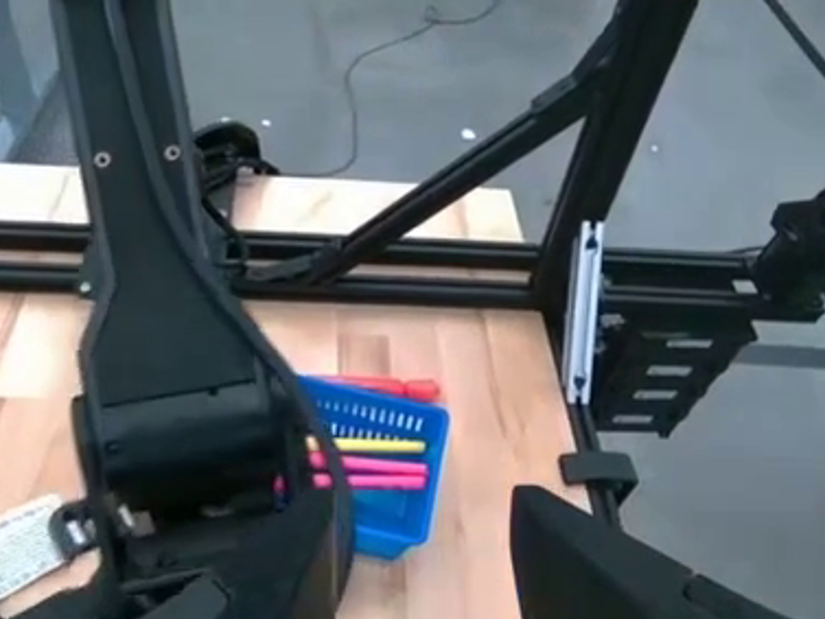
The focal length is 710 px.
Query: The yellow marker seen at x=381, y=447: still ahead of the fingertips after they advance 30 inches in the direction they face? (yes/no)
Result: no
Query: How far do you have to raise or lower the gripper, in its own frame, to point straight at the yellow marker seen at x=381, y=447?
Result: down by 6.3 inches
